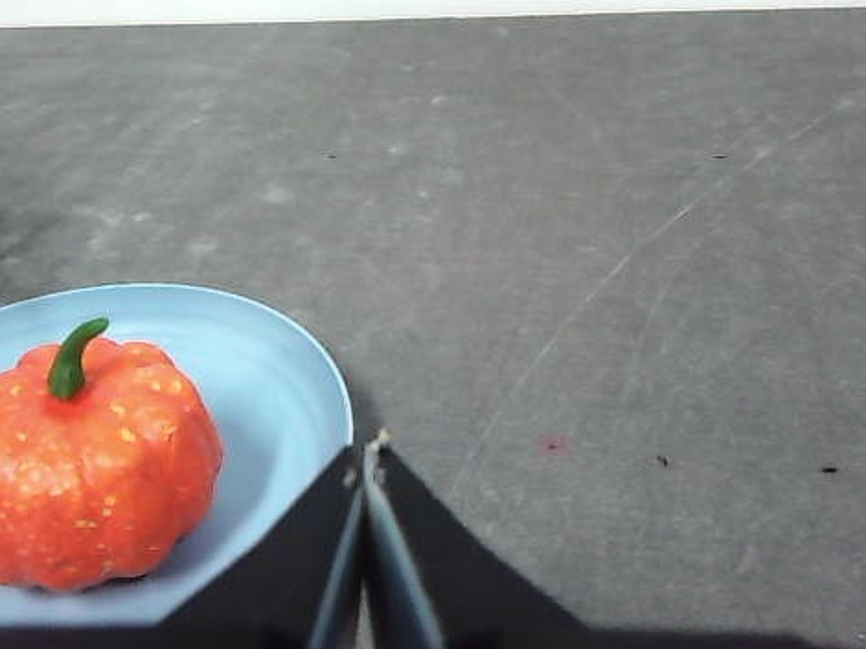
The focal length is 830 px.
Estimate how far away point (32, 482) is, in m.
0.22
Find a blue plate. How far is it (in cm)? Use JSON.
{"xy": [260, 364], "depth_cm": 32.8}
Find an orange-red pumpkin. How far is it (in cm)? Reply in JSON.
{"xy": [81, 466], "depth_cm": 22.6}
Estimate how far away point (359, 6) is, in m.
0.73
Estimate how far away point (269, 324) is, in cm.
32.9
